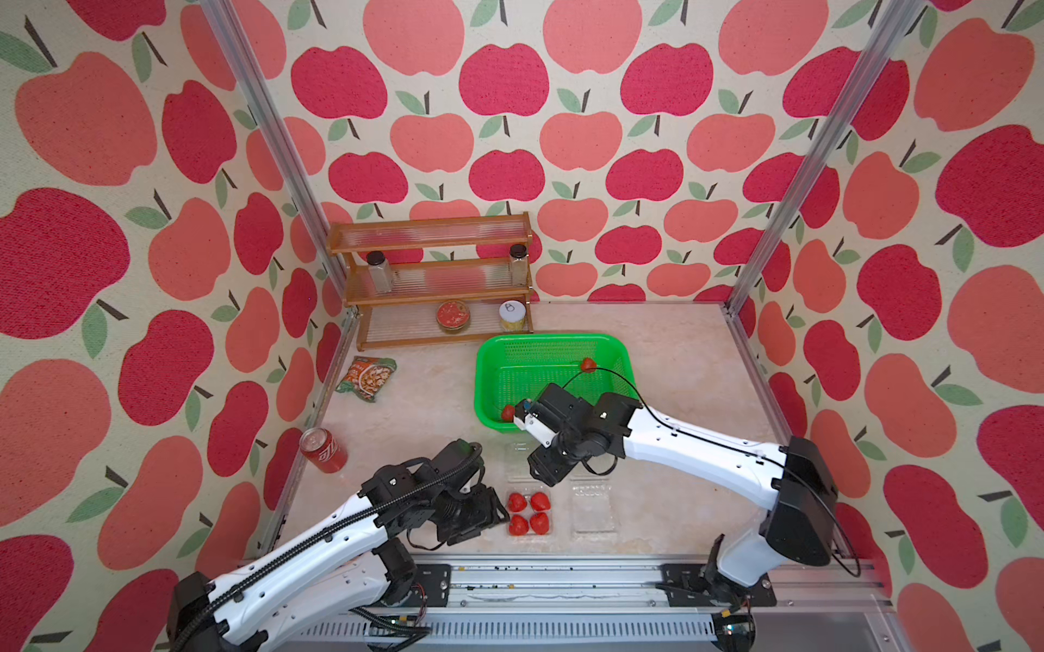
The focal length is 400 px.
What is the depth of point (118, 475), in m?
0.545
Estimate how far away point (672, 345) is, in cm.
113.3
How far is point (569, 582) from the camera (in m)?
0.772
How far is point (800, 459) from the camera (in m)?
0.446
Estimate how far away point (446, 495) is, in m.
0.613
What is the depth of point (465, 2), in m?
0.730
